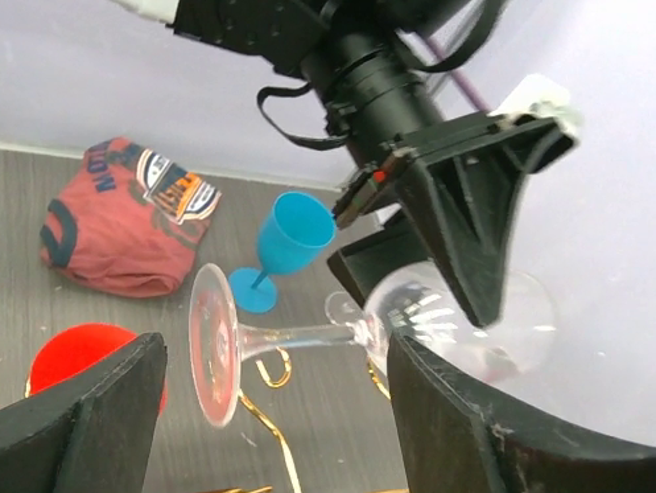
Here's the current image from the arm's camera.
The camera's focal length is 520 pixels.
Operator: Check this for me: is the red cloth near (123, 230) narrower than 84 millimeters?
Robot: No.
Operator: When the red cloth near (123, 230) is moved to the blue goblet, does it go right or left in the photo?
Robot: Right.
